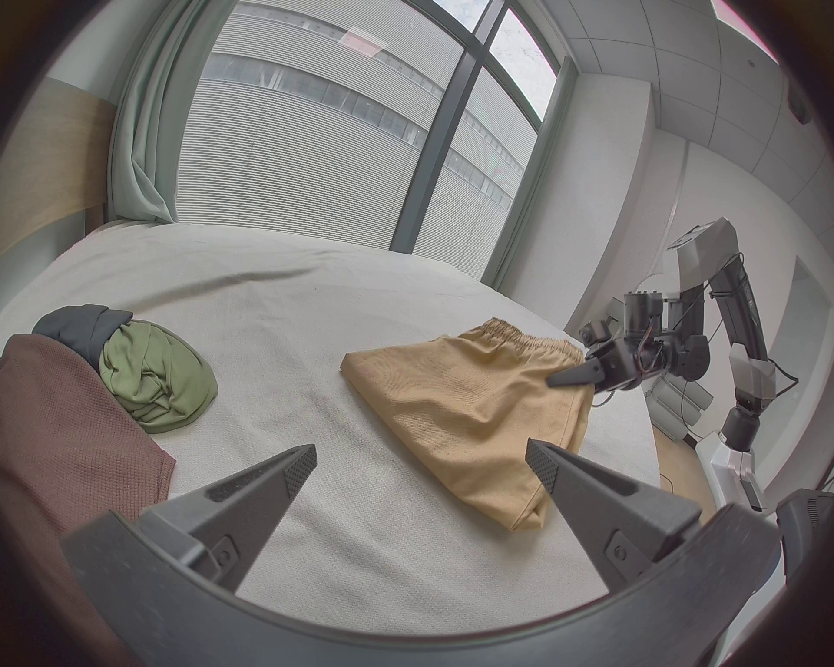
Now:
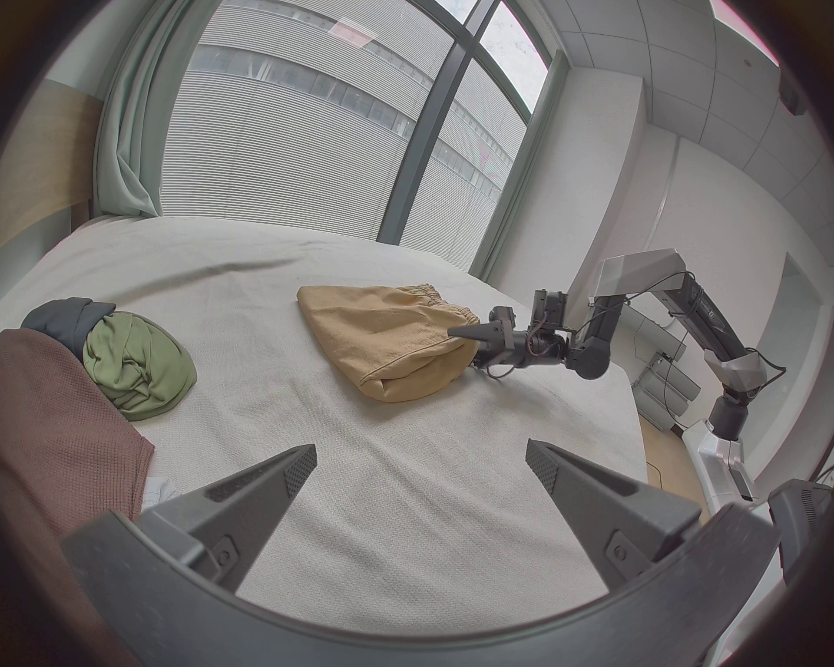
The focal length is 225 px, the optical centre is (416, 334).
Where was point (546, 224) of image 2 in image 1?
[558, 232]
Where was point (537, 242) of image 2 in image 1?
[550, 250]
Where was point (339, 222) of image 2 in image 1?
[353, 231]
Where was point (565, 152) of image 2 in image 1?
[576, 159]
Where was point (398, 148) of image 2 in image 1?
[410, 157]
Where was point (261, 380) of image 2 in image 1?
[283, 394]
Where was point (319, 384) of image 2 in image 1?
[342, 399]
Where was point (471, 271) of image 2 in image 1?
[483, 280]
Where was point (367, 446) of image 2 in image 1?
[390, 461]
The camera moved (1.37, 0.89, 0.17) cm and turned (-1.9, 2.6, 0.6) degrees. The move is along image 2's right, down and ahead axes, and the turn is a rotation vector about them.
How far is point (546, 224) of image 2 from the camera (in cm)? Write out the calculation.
Same point in image 1: (558, 232)
Lens distortion: too large to triangulate
Depth: about 168.2 cm
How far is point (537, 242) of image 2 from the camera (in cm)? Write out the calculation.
Same point in image 1: (550, 250)
Lens distortion: too large to triangulate
Depth: about 176.1 cm
